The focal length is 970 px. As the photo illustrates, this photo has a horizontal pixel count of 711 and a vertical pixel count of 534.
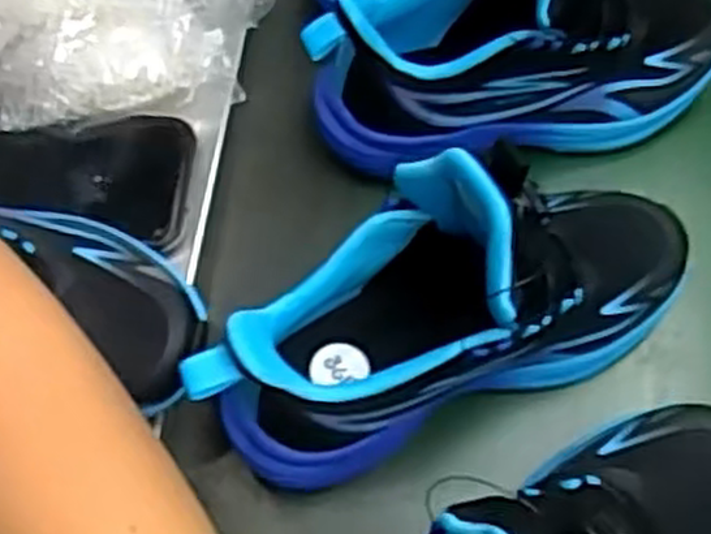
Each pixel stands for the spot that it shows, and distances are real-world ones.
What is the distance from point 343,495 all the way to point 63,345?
0.232m

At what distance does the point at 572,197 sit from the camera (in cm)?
49.5

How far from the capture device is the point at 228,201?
54.7 centimetres

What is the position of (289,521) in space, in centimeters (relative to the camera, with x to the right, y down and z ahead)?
(-3.1, 11.8, 47.0)

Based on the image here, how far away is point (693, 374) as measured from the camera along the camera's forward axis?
0.506m

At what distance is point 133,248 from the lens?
45.1 cm

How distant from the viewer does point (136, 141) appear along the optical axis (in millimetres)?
521

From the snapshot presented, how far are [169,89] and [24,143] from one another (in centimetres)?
8.2

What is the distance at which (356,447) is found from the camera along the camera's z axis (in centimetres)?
44.3

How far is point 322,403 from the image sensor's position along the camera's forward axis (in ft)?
1.310

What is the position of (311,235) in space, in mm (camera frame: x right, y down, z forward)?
(-24, -18, 532)

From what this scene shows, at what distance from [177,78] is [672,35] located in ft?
0.901

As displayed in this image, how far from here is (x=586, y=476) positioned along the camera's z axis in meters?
0.403

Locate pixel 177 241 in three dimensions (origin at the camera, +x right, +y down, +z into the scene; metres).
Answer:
(-0.092, -0.014, 0.500)

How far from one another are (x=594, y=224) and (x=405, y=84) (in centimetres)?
11.6

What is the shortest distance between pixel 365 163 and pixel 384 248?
10.5 cm

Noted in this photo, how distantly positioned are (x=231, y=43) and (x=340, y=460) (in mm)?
228

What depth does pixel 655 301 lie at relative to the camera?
47.5 centimetres
